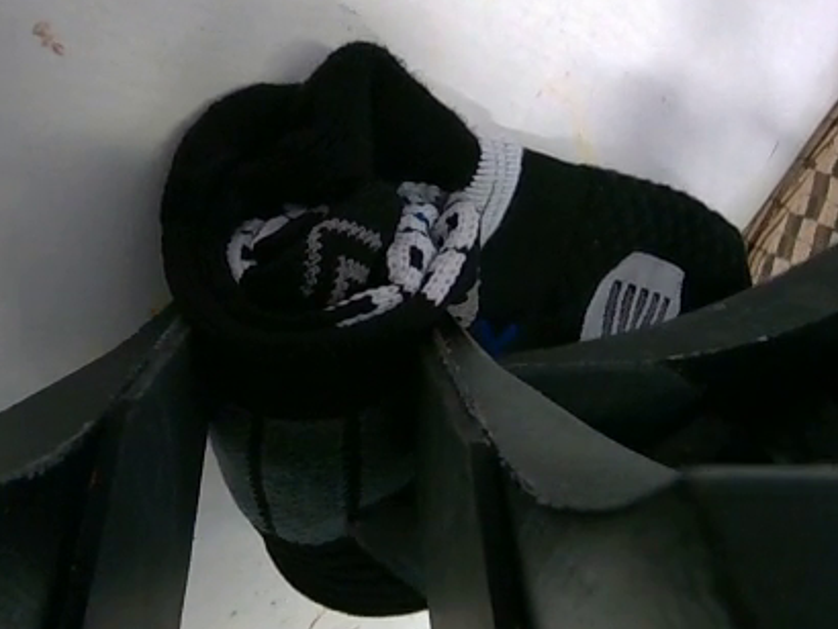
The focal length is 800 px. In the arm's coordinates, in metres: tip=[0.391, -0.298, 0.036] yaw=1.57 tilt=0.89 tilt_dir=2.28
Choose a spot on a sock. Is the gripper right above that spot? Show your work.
Sock: pixel (340, 215)
Spot straight below the gripper: (235, 270)
Error right in the image ~ -0.002 m
Error up in the image ~ 0.022 m
Image right, in the arm's axes = (cos(yaw), sin(yaw)) = (cos(1.57), sin(1.57)) = (0.001, 1.000)
Image up, in the arm's axes = (-sin(yaw), cos(yaw)) = (-1.000, 0.001)
Move = error right * image right + error up * image up = -0.002 * (0.001, 1.000) + 0.022 * (-1.000, 0.001) = (-0.022, -0.002) m
Target = tip + move = (0.391, -0.298) + (-0.022, -0.002) = (0.369, -0.300) m
Distance to move = sqrt((-0.022)**2 + (-0.002)**2) = 0.022 m
Lined up (within 0.02 m)? 0.022 >= 0.02, so no
